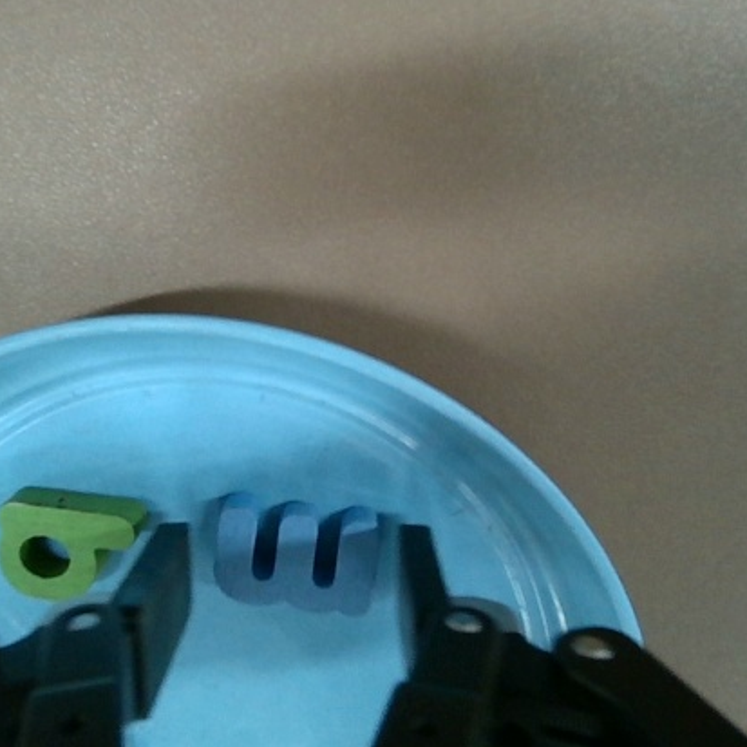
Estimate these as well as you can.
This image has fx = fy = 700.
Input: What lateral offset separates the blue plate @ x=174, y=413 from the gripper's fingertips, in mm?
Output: 25 mm left
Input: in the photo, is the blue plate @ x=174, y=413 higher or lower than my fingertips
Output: higher
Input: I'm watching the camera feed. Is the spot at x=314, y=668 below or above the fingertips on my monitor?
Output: below
